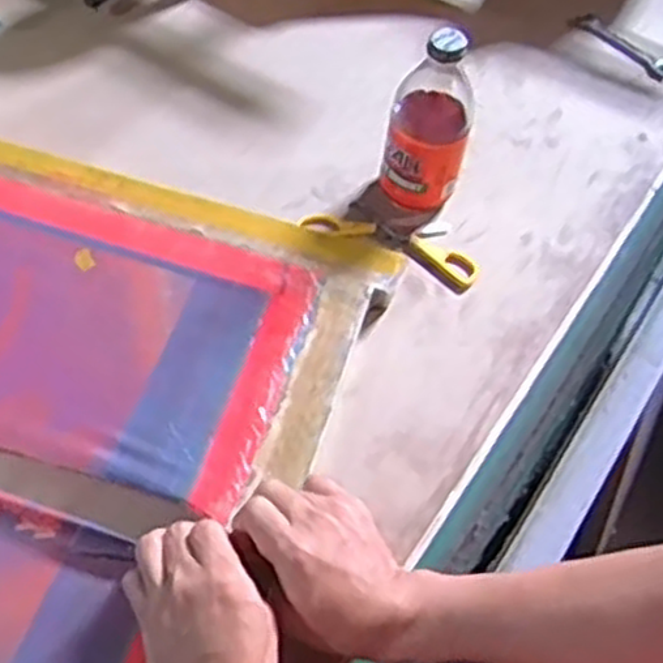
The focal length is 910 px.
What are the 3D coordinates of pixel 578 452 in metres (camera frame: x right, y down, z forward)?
(0.191, 0.092, 0.738)

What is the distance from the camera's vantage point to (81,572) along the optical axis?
1.920 feet

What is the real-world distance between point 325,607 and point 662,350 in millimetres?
406

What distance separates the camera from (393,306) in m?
0.748

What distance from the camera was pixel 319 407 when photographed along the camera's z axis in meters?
0.666

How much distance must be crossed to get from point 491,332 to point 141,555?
1.100 feet

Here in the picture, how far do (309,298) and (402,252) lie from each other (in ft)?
0.330

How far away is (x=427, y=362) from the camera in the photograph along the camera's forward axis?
0.720m

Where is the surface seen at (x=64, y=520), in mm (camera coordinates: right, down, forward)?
(-176, 123, 597)

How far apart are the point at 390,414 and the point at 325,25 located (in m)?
0.441

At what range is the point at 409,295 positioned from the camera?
752mm

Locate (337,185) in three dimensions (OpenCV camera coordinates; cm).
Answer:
(0.4, -13.2, 81.5)

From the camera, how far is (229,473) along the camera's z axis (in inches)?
24.95

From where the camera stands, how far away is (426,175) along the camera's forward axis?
29.52 inches

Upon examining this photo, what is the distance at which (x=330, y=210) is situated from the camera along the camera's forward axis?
2.619 ft

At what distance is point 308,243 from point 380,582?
28.2 centimetres

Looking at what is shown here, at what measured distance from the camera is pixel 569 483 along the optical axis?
0.719 meters
